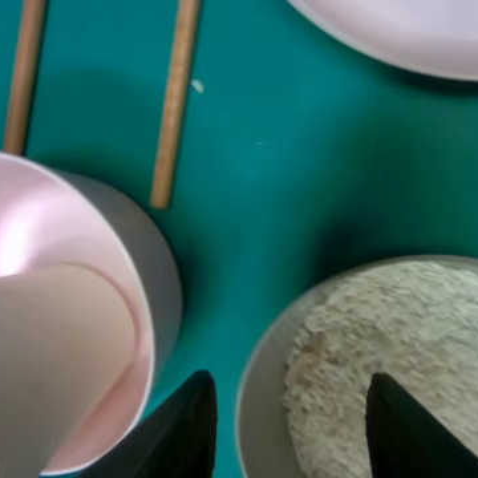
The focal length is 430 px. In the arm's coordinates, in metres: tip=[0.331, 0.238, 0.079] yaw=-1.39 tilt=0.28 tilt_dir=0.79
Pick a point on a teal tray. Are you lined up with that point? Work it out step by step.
Teal tray: pixel (356, 161)
Spot straight below the gripper: (321, 291)
Offset right in the image ≈ 0.012 m
Offset up in the image ≈ 0.050 m
Image right, in the arm's axes = (cos(yaw), sin(yaw)) = (cos(-1.39), sin(-1.39)) = (0.180, -0.984)
Image up, in the arm's axes = (-sin(yaw), cos(yaw)) = (0.984, 0.180)
Move = offset right × image right + offset up × image up = 0.012 × (0.180, -0.984) + 0.050 × (0.984, 0.180) = (0.051, -0.003) m
New position = tip + move = (0.331, 0.238) + (0.051, -0.003) = (0.382, 0.235) m
Distance to move = √(0.051² + (-0.003)²) = 0.051 m
Lined up (within 0.02 m)? 0.051 ≥ 0.02, so no
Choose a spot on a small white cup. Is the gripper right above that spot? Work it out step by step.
Small white cup: pixel (3, 352)
Spot straight below the gripper: (321, 291)
Offset right in the image ≈ -0.084 m
Offset up in the image ≈ -0.003 m
Image right, in the arm's axes = (cos(yaw), sin(yaw)) = (cos(-1.39), sin(-1.39)) = (0.180, -0.984)
Image up, in the arm's axes = (-sin(yaw), cos(yaw)) = (0.984, 0.180)
Move = offset right × image right + offset up × image up = -0.084 × (0.180, -0.984) + (-0.003) × (0.984, 0.180) = (-0.018, 0.082) m
New position = tip + move = (0.331, 0.238) + (-0.018, 0.082) = (0.313, 0.320) m
Distance to move = √((-0.018)² + 0.082²) = 0.084 m
Lined up (within 0.02 m)? 0.084 ≥ 0.02, so no
